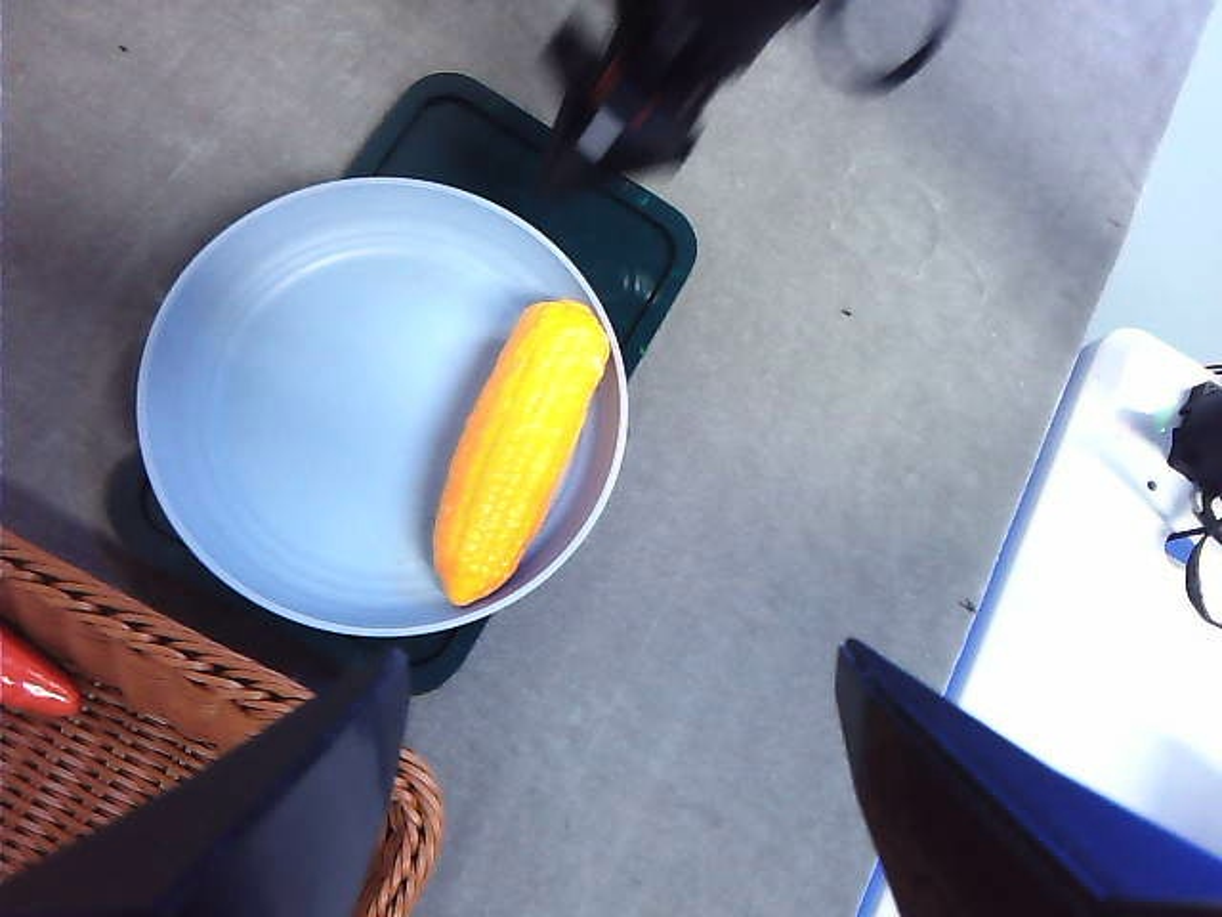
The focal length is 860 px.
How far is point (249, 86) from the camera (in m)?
0.42
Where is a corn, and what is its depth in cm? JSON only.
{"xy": [527, 419], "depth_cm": 37.0}
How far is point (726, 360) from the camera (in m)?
0.44
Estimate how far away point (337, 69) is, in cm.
43.2
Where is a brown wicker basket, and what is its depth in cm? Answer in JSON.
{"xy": [176, 698], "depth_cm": 32.4}
